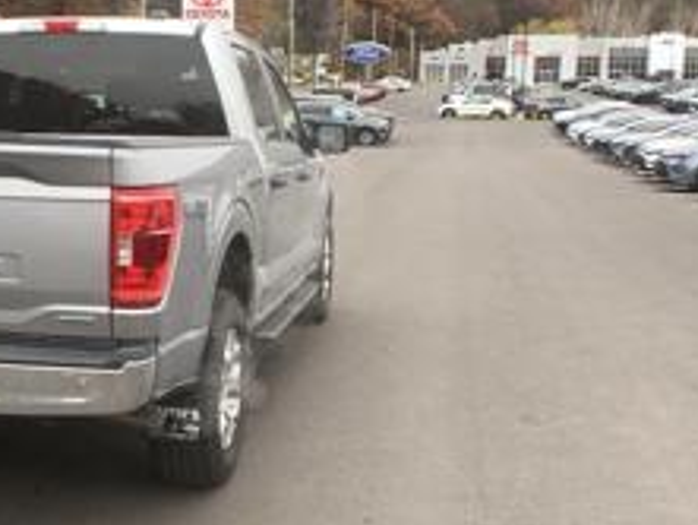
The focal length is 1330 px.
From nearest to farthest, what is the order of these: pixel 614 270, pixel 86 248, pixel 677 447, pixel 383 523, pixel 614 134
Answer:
1. pixel 86 248
2. pixel 383 523
3. pixel 677 447
4. pixel 614 270
5. pixel 614 134

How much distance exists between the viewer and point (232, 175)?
572 cm

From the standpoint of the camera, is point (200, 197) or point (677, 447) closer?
point (200, 197)

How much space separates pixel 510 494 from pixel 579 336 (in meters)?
4.12

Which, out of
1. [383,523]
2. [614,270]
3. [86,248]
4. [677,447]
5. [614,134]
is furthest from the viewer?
[614,134]

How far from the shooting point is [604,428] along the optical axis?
7.13m

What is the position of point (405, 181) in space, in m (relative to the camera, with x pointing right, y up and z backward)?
(1.06, 1.59, -27.18)

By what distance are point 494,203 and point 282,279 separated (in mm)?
14945

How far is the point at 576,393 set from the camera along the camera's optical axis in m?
7.93

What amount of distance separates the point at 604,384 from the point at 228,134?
3065mm

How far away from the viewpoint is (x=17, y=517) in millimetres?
5202

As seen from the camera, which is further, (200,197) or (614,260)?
(614,260)

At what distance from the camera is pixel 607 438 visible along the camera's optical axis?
6.94 meters

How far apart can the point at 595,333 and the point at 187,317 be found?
5.60 meters

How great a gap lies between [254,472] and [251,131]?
5.54 feet

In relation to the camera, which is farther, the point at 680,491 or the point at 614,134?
the point at 614,134

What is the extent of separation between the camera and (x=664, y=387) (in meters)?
8.22

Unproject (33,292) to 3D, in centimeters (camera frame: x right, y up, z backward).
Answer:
(-110, -10, -453)

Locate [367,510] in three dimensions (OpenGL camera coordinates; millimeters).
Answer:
(73, -1027, -5537)

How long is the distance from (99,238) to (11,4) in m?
52.2

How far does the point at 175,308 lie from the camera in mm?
4772

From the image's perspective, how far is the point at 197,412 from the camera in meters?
5.28

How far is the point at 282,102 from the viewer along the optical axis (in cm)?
795
